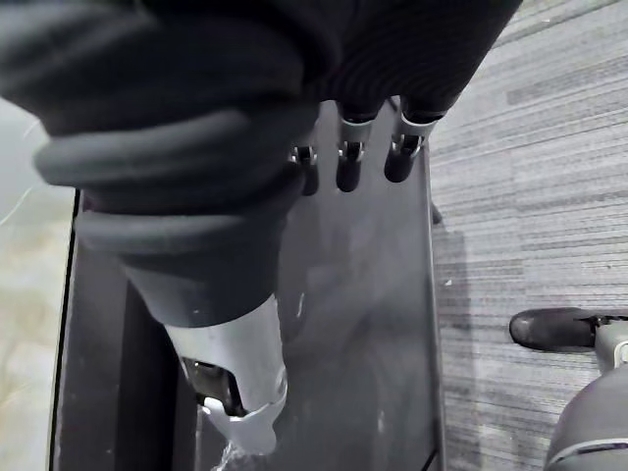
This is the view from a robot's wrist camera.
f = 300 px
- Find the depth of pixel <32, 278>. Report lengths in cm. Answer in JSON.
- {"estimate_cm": 9.6}
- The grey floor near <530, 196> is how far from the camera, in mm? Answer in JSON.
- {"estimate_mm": 547}
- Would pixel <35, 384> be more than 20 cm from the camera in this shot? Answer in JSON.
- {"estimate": false}
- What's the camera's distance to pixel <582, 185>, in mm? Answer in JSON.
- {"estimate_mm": 508}
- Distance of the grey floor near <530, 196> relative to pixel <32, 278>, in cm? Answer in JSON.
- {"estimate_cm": 68.3}
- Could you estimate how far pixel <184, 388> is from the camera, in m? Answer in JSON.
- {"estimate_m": 0.122}
